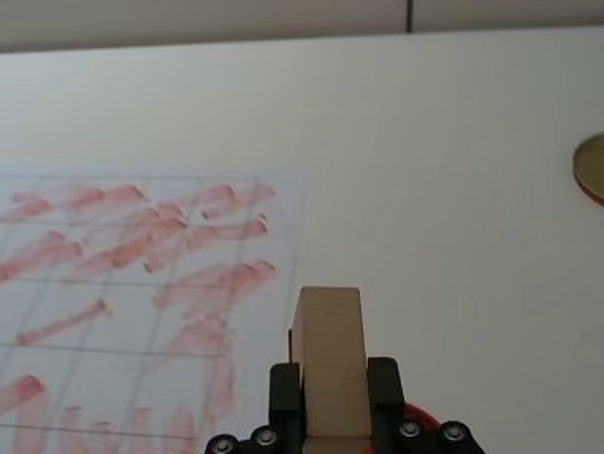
> Please estimate how far the gridded paper at (51, 300) lies from the point at (332, 365). Report lengths in m. No need to be exact.
0.21
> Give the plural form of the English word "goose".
The plural of "goose" is "geese".
> How much distance separates the camera from the spot at pixel (309, 69) in m? No need to be exact.
0.45
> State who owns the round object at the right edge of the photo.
I can't tell who owns it from the photo.
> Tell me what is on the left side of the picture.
It is a sheet of white paper with grid lines and red smudges on it.
> Give the depth of the point at (332, 365) relative to the camera. Report lengths in m. No need to be exact.
0.17
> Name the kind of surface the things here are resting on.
A plain white tabletop
